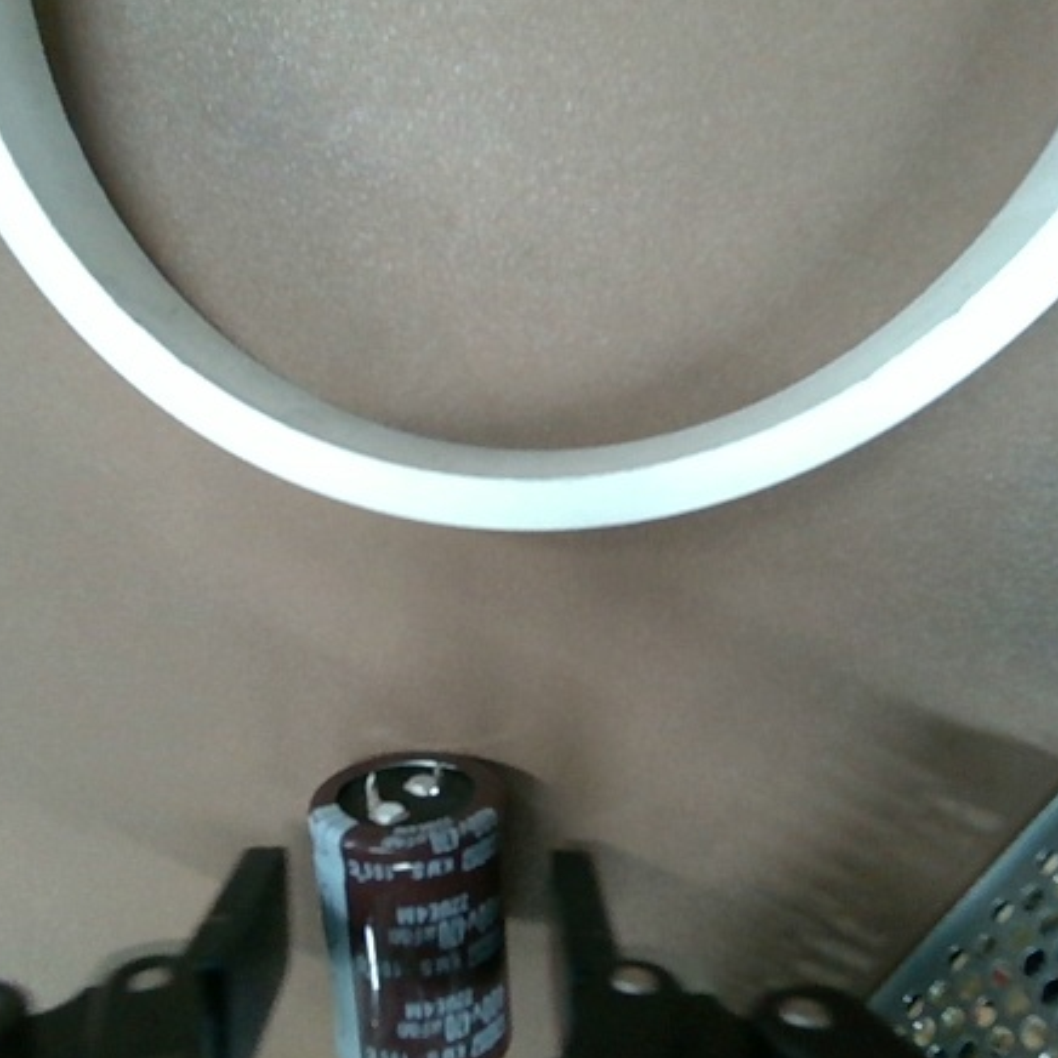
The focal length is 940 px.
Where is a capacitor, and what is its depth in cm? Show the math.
Position in the image: (413, 935)
Endpoints: (323, 930), (505, 926)
Apparent span = sqrt((505 - 323)**2 + (930 - 926)**2) = 182 px
Actual span ~ 2.8 cm
Distance = focal length * actual span / apparent span = 940 * 2.8 / 182 = 14.5 cm
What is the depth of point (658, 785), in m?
0.153
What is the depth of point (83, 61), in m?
0.137
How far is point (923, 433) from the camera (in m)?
0.133
